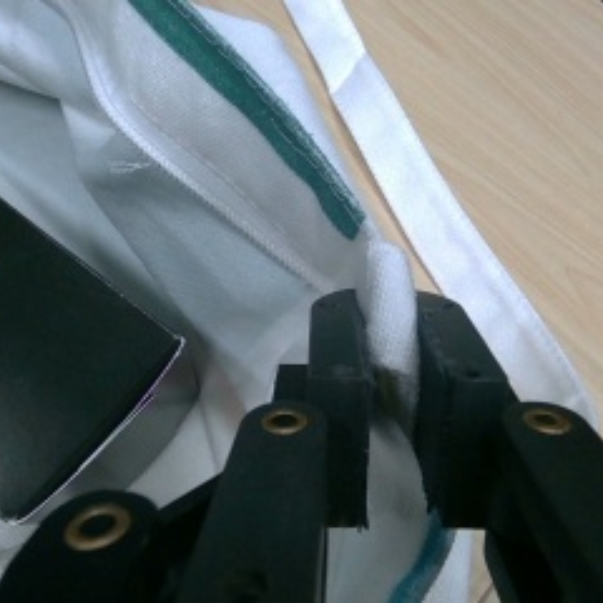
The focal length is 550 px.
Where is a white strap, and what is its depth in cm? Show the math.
Pixel: (466, 270)
Edges: (406, 232), (457, 199)
Span in the image = sqrt((457 - 406)^2 + (232 - 199)^2) = 61 px
True span: about 2.6 cm
Depth = focal length * true span / span in the image = 550 * 2.6 / 61 = 23.4 cm
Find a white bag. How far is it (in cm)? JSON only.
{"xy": [121, 109], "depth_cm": 9.9}
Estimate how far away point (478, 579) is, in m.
0.165
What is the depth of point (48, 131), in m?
0.201
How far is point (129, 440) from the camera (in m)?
0.120
